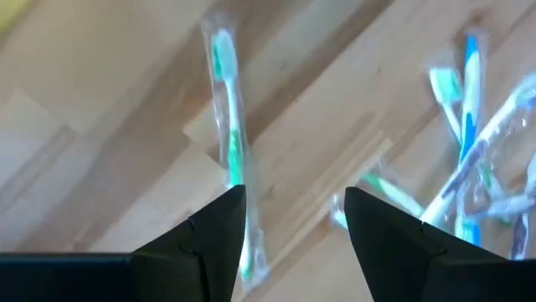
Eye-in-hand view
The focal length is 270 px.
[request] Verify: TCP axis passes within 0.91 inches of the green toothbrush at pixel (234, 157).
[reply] No.
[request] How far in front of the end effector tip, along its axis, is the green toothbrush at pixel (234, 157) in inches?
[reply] 4 inches in the pointing direction.
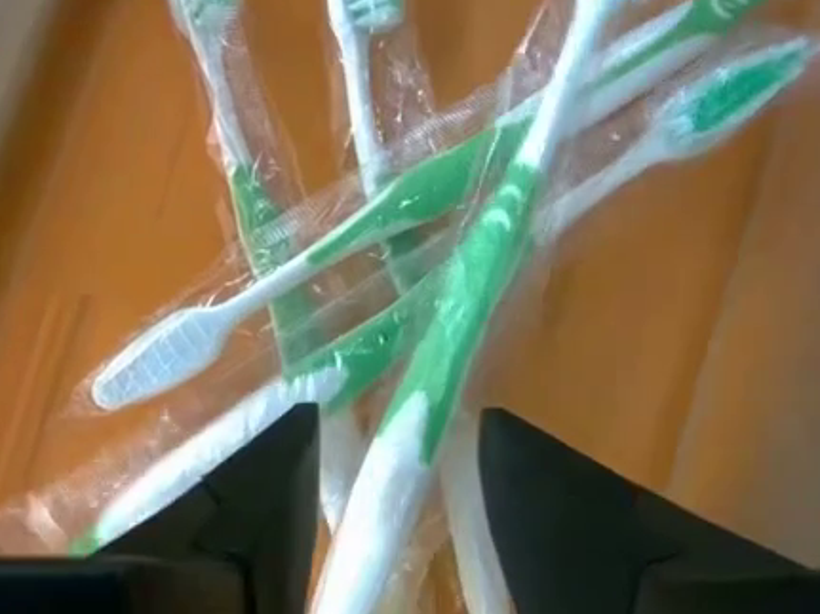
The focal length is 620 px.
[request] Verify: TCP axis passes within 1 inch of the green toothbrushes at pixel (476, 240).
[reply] No.
